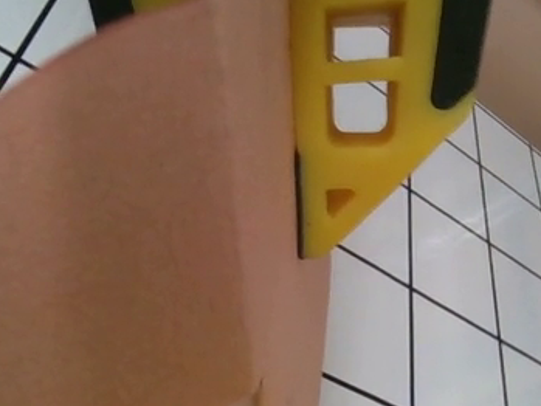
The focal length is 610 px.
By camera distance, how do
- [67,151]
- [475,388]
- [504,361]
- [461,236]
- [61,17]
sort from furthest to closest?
[461,236]
[504,361]
[475,388]
[61,17]
[67,151]

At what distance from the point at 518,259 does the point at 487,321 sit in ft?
0.356

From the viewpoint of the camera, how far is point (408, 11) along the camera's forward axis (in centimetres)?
8.2

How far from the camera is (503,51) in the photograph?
721 mm

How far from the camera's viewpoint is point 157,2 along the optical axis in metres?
0.084

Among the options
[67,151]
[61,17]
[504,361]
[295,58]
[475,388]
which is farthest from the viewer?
[504,361]

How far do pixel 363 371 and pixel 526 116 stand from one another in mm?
528

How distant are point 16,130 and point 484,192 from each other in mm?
590

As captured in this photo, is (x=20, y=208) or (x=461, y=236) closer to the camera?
(x=20, y=208)

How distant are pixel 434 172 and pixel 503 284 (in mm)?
114

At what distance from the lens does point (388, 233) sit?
466 mm

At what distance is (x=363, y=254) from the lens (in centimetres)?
43.3

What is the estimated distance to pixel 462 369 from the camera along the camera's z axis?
0.437 m

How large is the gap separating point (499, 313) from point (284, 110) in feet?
1.551

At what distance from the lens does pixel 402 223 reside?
1.586ft

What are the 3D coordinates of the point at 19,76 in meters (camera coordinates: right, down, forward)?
(-0.134, -0.067, 0.330)

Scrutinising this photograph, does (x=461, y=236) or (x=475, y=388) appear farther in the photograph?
(x=461, y=236)

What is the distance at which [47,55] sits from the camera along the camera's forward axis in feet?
1.147

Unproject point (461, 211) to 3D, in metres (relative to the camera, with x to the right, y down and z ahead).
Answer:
(0.169, 0.008, 0.550)

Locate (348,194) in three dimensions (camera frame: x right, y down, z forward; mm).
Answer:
(12, -1, 99)

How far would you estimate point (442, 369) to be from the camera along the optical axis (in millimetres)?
422

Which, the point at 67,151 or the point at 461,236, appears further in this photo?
the point at 461,236

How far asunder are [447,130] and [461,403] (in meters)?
0.374
